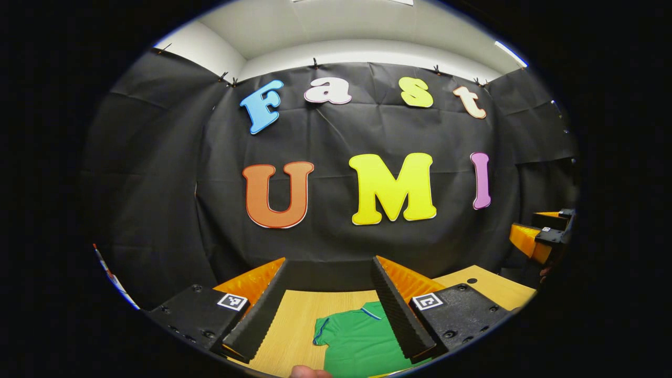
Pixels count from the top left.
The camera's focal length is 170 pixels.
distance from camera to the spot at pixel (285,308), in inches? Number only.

17.4

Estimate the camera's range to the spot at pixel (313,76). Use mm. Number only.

731

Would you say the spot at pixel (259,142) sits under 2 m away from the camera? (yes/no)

yes

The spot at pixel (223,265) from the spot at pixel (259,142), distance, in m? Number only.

0.676

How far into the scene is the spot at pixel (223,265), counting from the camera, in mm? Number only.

578

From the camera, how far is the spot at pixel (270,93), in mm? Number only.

727

